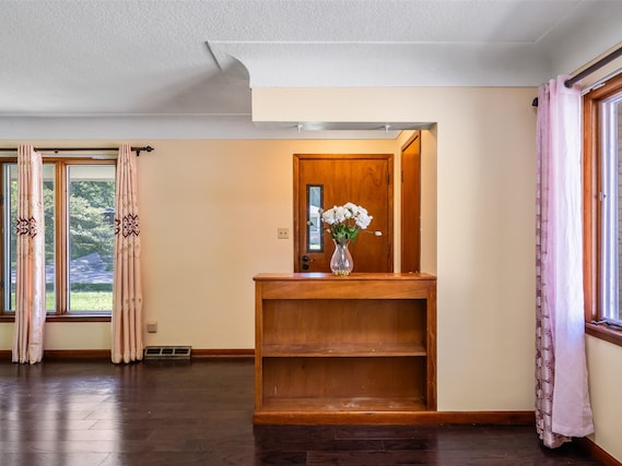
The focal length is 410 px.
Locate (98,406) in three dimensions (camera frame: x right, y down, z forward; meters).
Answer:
(-1.55, 1.28, 3.05)

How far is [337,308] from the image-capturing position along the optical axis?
9.49ft

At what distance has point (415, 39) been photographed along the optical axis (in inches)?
95.7

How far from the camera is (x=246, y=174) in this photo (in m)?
4.22

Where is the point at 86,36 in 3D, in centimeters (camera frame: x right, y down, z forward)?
(-132, -116, 246)

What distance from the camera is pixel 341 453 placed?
2.36 meters

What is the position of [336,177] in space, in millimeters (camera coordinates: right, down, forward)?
(260, -569, 4170)

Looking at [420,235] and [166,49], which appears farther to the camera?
[420,235]

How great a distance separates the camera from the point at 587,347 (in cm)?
230

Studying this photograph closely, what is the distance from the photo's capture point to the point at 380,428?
105 inches

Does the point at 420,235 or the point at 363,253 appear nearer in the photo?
the point at 420,235

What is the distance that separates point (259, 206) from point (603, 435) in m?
3.25

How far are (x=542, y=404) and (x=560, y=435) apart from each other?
0.18 m

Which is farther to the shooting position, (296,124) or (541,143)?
(296,124)

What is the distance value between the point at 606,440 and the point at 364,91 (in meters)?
2.50

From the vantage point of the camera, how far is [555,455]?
2297 millimetres

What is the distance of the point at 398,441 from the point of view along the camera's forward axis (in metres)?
2.48

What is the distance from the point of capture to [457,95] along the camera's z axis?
2.72 m

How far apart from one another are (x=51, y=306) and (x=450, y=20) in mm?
4471

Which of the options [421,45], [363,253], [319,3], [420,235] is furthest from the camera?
[363,253]

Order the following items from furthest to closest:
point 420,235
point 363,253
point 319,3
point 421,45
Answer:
point 363,253 → point 420,235 → point 421,45 → point 319,3

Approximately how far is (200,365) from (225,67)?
2.73 meters

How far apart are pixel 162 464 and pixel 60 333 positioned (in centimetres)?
264
